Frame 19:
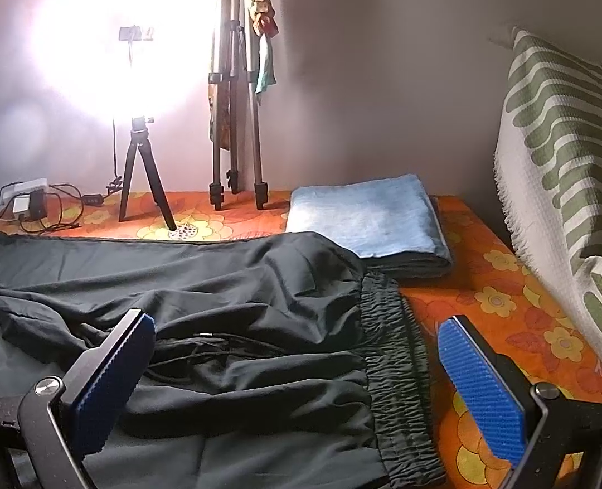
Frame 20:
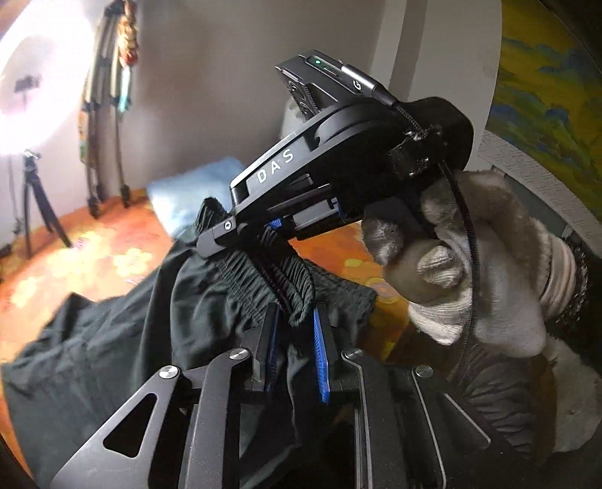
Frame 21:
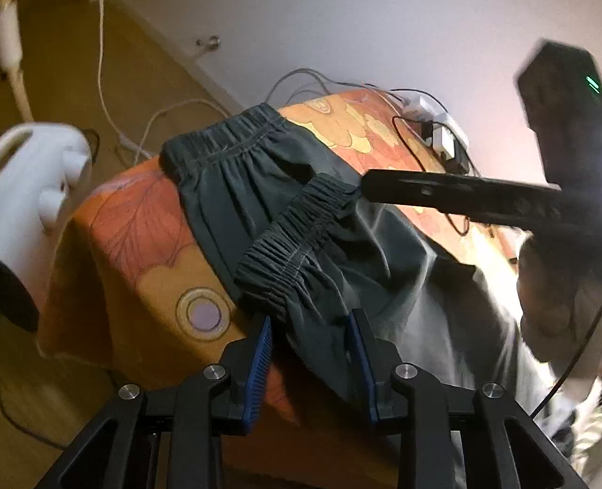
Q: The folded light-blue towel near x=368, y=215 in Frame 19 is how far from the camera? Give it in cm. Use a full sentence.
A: The range from the camera to the folded light-blue towel near x=368, y=215 in Frame 19 is 52.0 centimeters.
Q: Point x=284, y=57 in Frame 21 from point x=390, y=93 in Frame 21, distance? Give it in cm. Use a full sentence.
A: Going straight from point x=284, y=57 in Frame 21 to point x=390, y=93 in Frame 21 covers 27.0 centimeters.
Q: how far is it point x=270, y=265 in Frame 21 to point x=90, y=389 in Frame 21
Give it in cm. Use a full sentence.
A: In the real scene, point x=270, y=265 in Frame 21 and point x=90, y=389 in Frame 21 are separated by 37.4 centimeters, point to point.
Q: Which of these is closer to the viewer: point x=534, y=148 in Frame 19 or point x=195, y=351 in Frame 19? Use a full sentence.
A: The nearer to the camera, of point x=534, y=148 in Frame 19 and point x=195, y=351 in Frame 19, is point x=195, y=351 in Frame 19.
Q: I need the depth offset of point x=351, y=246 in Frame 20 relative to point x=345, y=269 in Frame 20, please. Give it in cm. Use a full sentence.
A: The additional distance from the camera to point x=351, y=246 in Frame 20, beyond point x=345, y=269 in Frame 20, is 6.6 centimeters.
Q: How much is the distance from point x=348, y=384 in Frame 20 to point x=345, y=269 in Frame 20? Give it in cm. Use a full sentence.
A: The vector from point x=348, y=384 in Frame 20 to point x=345, y=269 in Frame 20 has a length of 33.8 centimeters.
